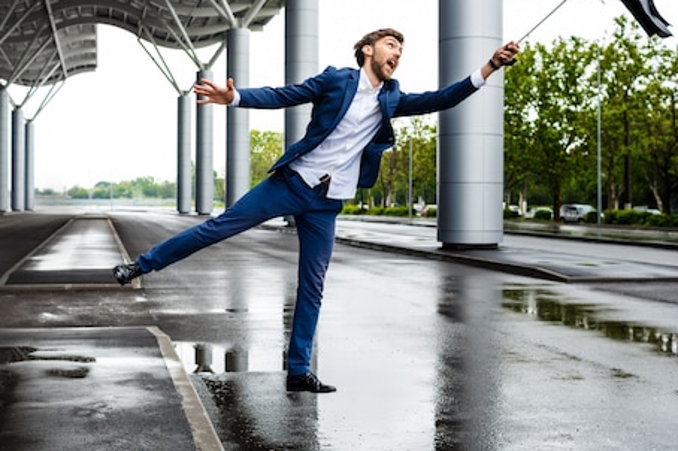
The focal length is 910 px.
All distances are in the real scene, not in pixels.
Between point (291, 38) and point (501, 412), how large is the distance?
32.0m

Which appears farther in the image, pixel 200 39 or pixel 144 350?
pixel 200 39

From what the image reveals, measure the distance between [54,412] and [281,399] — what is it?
1.54m

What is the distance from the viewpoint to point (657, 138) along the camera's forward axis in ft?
195

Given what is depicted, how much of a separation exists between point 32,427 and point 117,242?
19.6 metres

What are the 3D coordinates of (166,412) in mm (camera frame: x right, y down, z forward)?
(-961, 1044, 5044)

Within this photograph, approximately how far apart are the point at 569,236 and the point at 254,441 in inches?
1269

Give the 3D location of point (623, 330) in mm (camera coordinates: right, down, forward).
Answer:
(2933, 1086, 9475)

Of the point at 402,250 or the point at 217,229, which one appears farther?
the point at 402,250

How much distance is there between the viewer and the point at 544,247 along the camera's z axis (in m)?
27.8

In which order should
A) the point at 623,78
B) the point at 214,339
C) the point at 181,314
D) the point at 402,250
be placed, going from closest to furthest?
the point at 214,339, the point at 181,314, the point at 402,250, the point at 623,78

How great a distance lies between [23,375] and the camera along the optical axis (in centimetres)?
599

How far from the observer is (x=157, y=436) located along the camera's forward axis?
4557 mm

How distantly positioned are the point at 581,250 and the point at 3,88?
6232 cm

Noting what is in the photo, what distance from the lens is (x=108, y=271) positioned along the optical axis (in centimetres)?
1457

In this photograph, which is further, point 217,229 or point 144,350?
point 144,350

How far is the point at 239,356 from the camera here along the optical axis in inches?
300

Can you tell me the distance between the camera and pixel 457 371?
7047 mm

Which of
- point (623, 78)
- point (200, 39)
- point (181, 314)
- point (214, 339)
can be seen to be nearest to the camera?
point (214, 339)

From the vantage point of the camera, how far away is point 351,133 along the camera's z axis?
5919mm

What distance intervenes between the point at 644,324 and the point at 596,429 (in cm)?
508

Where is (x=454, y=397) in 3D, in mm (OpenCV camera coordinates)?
(769, 1147, 6077)

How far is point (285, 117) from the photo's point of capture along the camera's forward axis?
37.2 meters
